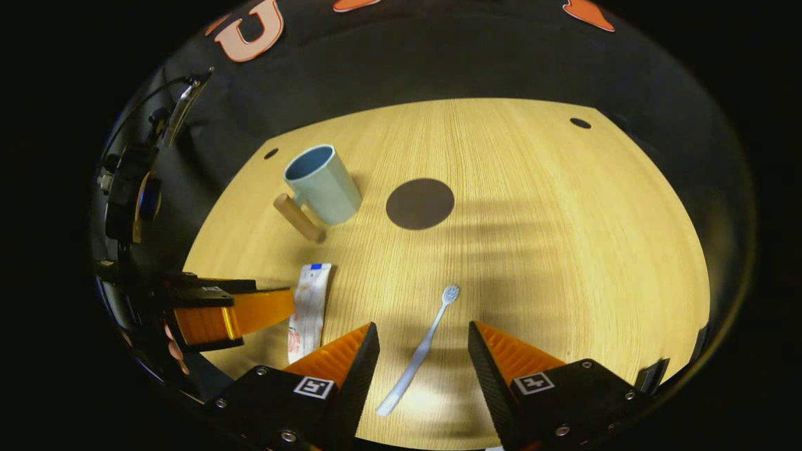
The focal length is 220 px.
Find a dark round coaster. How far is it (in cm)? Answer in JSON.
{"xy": [423, 199], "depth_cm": 28.1}
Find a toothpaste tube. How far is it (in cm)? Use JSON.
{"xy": [305, 321], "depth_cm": 19.8}
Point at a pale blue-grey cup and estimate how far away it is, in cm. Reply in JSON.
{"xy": [318, 177], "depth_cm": 22.0}
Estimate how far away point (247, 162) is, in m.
0.49
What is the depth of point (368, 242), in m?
0.26
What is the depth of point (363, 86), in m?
0.43
